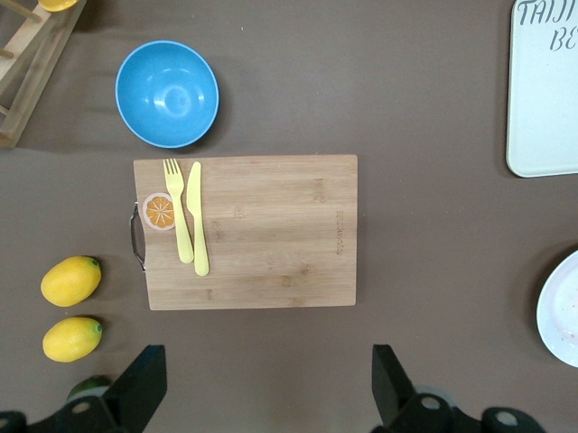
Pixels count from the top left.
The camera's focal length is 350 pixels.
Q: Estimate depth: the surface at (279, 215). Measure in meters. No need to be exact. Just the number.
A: 0.53
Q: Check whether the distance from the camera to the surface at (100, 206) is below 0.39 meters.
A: No
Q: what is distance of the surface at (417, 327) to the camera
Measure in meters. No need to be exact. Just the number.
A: 0.58
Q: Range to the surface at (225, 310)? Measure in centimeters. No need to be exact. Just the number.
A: 57
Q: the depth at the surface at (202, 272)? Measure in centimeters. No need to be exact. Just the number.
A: 54
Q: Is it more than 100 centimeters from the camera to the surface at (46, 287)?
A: No
